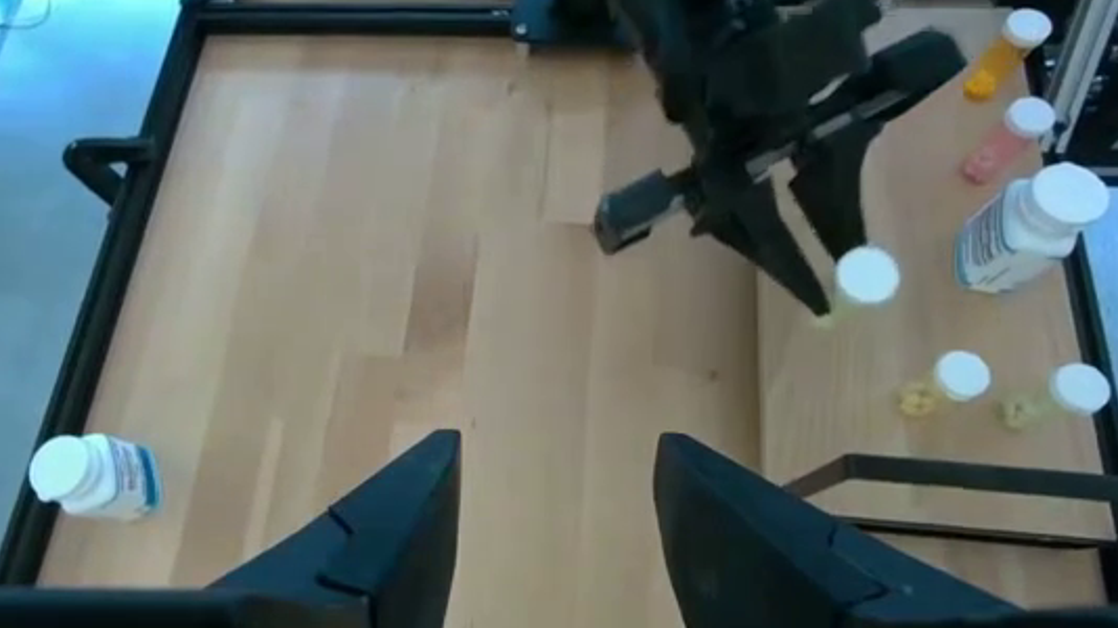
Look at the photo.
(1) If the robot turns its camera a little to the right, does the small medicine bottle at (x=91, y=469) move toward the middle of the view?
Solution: No
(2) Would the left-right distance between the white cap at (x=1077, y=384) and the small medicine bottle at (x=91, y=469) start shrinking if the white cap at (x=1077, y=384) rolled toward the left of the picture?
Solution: Yes
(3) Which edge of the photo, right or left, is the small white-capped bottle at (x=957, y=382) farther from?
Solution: Left
